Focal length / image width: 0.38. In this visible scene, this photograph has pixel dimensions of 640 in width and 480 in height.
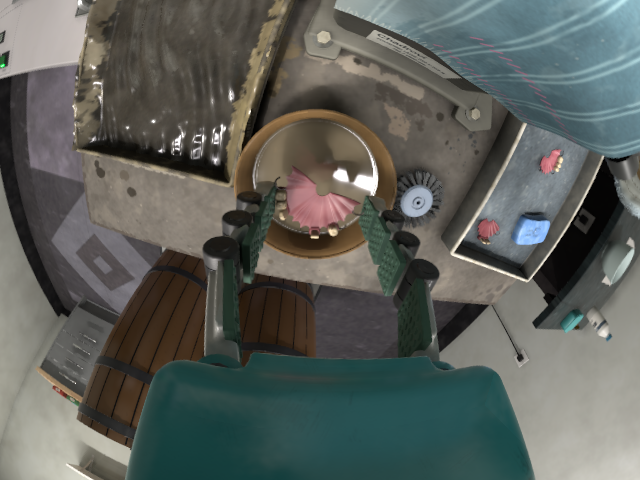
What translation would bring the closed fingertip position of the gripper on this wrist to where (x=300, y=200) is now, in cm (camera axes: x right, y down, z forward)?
(-1.3, -1.1, 1.1)

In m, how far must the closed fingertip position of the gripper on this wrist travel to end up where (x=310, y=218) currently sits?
0.019

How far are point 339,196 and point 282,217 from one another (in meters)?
0.040

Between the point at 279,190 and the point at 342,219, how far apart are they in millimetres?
47

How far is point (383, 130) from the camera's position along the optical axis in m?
0.196

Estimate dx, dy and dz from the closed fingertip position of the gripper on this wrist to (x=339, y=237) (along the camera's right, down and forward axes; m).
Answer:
(0.017, 0.013, 0.067)

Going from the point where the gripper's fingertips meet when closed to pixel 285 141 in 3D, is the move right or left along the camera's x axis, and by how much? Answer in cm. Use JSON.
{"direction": "left", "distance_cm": 2.7}

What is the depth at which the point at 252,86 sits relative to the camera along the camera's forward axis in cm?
14.7

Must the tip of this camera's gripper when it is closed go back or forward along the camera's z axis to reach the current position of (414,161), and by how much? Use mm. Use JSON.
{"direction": "forward", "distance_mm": 63}

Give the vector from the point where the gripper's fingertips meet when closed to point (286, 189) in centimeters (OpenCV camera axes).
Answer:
(-2.2, -1.7, 0.4)

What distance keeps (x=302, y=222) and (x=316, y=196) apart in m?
0.021

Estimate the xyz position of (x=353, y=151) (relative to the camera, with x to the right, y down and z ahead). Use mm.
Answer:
(26, -69, 181)

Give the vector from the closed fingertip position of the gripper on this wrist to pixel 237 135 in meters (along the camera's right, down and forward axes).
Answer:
(-0.066, -0.069, 0.027)

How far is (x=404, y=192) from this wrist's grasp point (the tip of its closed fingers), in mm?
111

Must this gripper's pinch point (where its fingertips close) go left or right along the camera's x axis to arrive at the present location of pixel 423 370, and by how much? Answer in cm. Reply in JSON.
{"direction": "right", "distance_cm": 2.4}

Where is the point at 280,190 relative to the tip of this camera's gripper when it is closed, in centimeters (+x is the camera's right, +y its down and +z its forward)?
(-2.5, -1.6, 0.2)

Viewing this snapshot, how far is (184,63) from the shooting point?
14.4 cm

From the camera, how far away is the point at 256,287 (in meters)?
0.938

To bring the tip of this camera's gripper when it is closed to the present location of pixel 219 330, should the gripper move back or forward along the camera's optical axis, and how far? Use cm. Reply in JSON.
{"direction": "back", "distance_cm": 8.6}

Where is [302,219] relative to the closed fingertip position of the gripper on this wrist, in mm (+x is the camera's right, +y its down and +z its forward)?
(-12, 1, 17)
